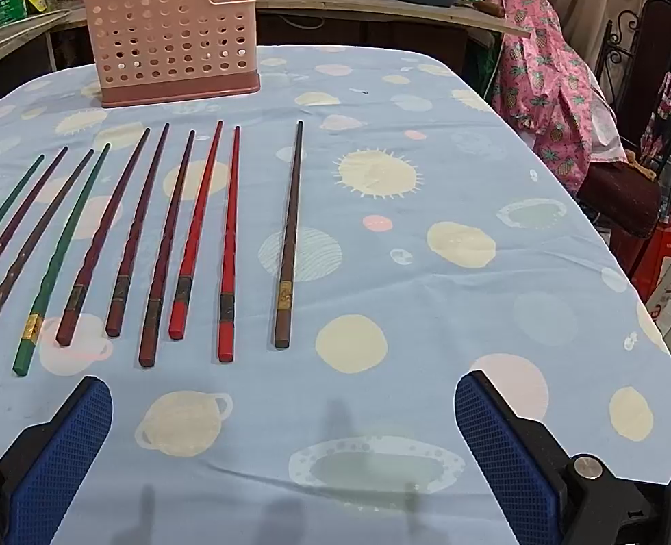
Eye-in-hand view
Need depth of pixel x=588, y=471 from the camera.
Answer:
Looks like 2.7 in.
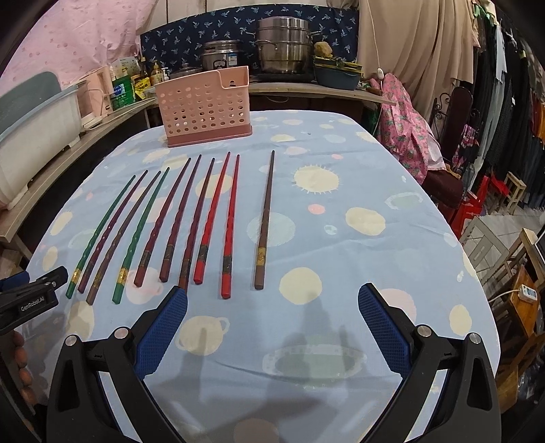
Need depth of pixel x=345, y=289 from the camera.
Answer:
Looks like 6.5 in.
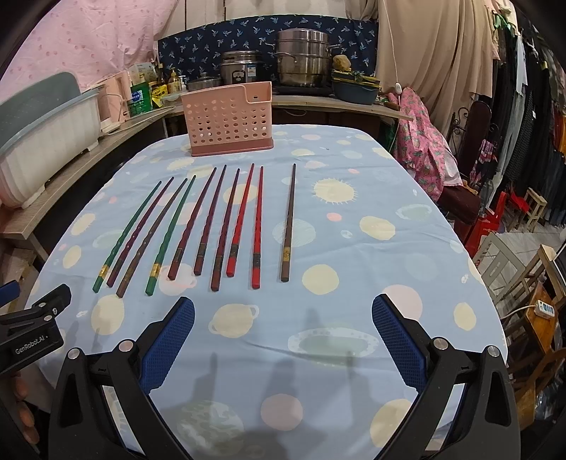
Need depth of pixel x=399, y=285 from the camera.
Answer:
Looks like 7.7 in.
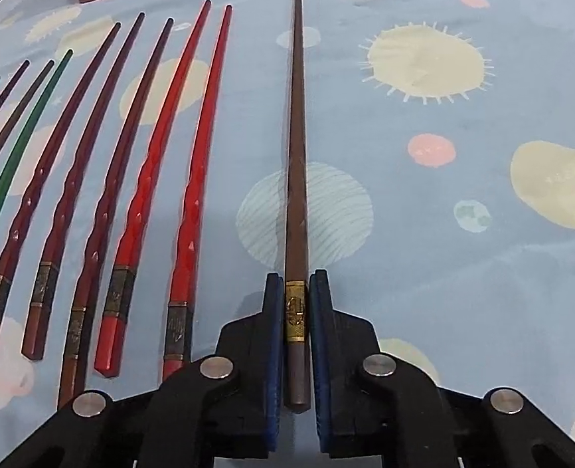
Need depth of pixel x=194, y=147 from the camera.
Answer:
Looks like 6.8 in.
